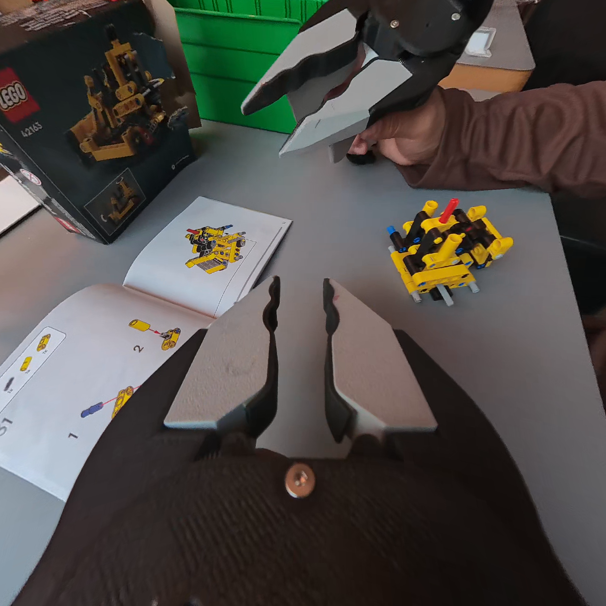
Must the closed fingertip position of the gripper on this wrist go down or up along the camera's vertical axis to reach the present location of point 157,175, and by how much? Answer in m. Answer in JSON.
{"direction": "up", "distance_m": 0.112}

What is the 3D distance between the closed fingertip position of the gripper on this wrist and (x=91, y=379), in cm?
13.3

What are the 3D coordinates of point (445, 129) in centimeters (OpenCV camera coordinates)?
(13.0, -15.8, 23.1)

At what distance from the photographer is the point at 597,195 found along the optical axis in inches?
9.92

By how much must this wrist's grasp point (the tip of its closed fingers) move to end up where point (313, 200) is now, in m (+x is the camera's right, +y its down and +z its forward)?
(0.011, -0.089, 0.106)

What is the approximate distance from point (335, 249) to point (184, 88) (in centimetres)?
23.6

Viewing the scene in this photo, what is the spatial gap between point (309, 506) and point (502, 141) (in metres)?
0.323

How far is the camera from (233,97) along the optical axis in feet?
0.984

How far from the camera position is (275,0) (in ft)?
1.181

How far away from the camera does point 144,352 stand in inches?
5.96

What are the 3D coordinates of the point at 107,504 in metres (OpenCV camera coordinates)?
(-0.038, 0.039, 0.050)

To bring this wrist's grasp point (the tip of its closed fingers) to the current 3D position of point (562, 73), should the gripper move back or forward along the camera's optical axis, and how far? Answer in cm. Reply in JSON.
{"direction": "forward", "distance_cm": 54.5}

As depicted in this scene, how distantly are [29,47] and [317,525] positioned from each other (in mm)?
258

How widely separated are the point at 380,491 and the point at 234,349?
56mm

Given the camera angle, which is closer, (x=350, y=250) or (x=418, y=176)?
(x=350, y=250)

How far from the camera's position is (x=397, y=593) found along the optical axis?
0.123 feet

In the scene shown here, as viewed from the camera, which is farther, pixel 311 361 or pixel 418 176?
pixel 418 176

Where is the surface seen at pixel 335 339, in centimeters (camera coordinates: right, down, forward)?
(1.1, 1.3, 8.9)

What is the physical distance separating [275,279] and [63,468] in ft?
0.470

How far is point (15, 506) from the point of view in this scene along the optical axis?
0.135m

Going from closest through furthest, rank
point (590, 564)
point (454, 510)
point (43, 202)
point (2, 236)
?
point (454, 510), point (590, 564), point (43, 202), point (2, 236)

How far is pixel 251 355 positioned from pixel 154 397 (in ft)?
0.094

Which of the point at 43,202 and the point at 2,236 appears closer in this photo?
the point at 43,202

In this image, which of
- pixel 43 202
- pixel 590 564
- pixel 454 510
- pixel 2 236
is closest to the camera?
pixel 454 510

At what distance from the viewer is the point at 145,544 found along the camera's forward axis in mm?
42

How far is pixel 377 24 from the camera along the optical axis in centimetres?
17.6

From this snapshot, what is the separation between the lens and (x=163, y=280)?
0.659ft
